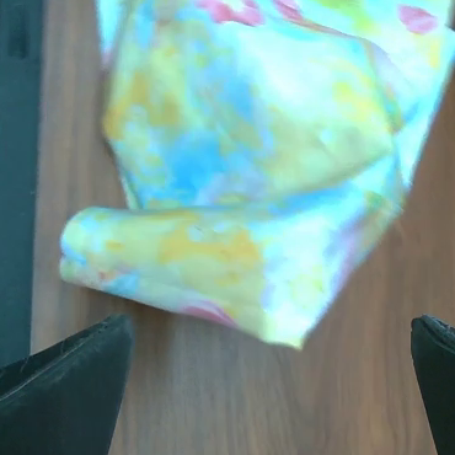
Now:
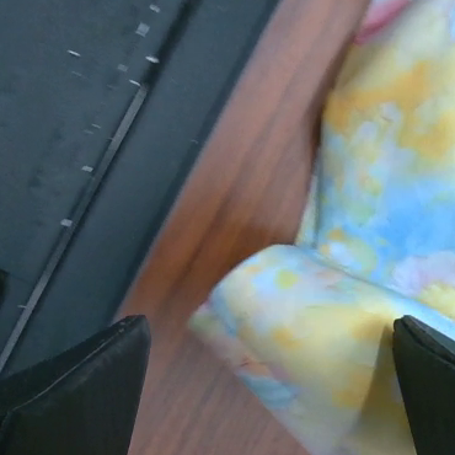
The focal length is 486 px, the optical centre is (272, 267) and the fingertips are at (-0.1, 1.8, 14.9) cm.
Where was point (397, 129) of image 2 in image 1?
[146, 117]
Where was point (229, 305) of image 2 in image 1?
[73, 247]
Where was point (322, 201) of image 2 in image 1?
[134, 187]
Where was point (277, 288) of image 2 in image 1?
[97, 222]
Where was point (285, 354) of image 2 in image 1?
[120, 254]
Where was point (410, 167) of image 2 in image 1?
[167, 135]
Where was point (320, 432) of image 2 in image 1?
[163, 289]
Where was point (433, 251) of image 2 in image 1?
[209, 178]
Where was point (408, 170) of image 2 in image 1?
[167, 137]
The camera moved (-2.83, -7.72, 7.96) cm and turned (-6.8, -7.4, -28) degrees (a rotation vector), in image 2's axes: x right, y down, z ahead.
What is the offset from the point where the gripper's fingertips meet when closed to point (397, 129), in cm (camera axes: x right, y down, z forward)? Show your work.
Same point in image 1: (146, 117)
Lens distortion: small
With the camera's turn undone = (146, 117) rotated by (6.8, 7.4, 28) degrees = (306, 27)
Parallax in y = 27 - 129 = -102 px
Pixels from centre = 27 - 267 = -240 px
Depth = (focal length · move down - pixels from centre · move ahead) / parallax = (486 · (-7.72) - (-240) · 7.96) / (-102) = (-3751.92 - (-1910.4)) / (-102) = -1841.52 / (-102) = 18.1 cm
Right of the camera = (x - centre x) · depth / focal length = (397 - 272) · 18.1 / 486 = 4.7 cm
Down from the camera = (y - centre y) · depth / focal length = (129 - 267) · 18.1 / 486 = -5.1 cm
Offset = (right, down, depth) - fingertips = (4.7, -5.1, 18.1) - (-0.1, 1.8, 14.9) = (4.8, -6.9, 3.2) cm
Would closing now pinch that exact spot? no
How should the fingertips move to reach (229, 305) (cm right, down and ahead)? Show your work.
Same point in image 1: (73, 247)
Lens distortion: small
With the camera's turn undone = (73, 247) rotated by (6.8, 7.4, 28) degrees = (182, 118)
Parallax in y = 118 - 305 = -187 px
Pixels from centre = 118 - 267 = -149 px
Depth = (focal length · move down - pixels from centre · move ahead) / parallax = (486 · (-7.72) - (-149) · 7.96) / (-187) = (-3751.92 - (-1186.04)) / (-187) = -2565.88 / (-187) = 13.7 cm
Right of the camera = (x - centre x) · depth / focal length = (229 - 272) · 13.7 / 486 = -1.2 cm
Down from the camera = (y - centre y) · depth / focal length = (305 - 267) · 13.7 / 486 = 1.1 cm
Offset = (right, down, depth) - fingertips = (-1.2, 1.1, 13.7) - (-0.1, 1.8, 14.9) = (-1.1, -0.7, -1.2) cm
Would closing now pinch that exact spot? maybe
